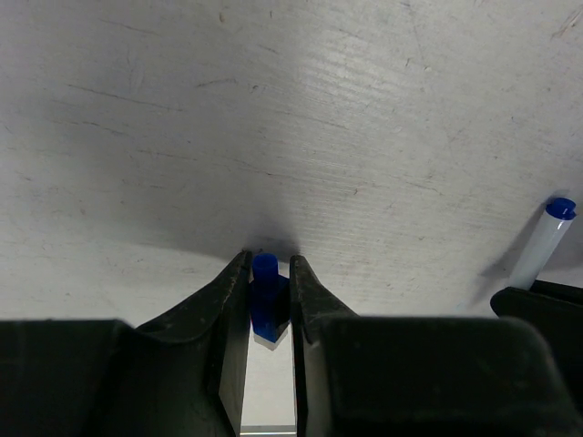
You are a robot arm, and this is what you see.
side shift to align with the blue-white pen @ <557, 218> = 112mm to the right.
